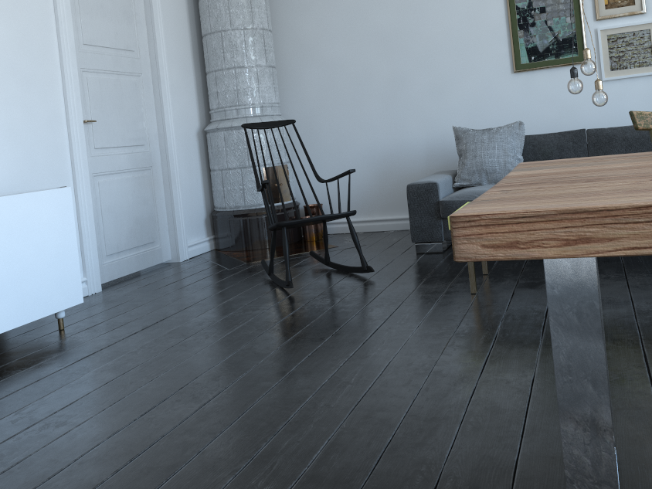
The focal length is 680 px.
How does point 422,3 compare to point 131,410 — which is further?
point 422,3

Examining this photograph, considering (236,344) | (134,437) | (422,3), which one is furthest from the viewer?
(422,3)

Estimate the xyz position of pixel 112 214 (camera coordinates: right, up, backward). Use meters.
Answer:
(-1.49, 0.22, -4.82)

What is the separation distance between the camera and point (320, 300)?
11.9ft

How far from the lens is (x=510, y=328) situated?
2802 mm

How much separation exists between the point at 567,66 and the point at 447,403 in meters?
3.83

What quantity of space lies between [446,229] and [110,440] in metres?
2.87

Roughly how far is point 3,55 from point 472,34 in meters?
3.45

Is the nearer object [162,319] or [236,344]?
[236,344]

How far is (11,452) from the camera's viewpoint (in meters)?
2.17

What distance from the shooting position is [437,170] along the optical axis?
5656mm

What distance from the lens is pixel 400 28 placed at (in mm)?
5540

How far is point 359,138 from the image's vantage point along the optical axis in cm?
585

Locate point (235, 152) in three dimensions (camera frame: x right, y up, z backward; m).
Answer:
(-0.74, 0.75, -5.55)

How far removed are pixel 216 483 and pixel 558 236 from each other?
1.28 meters

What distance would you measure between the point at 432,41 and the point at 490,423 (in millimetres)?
4132

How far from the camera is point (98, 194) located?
185 inches

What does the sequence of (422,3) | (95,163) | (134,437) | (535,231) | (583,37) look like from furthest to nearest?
(422,3)
(583,37)
(95,163)
(134,437)
(535,231)

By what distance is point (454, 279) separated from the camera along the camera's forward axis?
3.78 m

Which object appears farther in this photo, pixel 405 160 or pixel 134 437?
pixel 405 160

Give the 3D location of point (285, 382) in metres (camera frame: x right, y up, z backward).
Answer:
(-0.14, -0.48, -2.49)

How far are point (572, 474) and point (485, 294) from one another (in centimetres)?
225

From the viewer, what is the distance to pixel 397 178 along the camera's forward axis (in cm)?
579
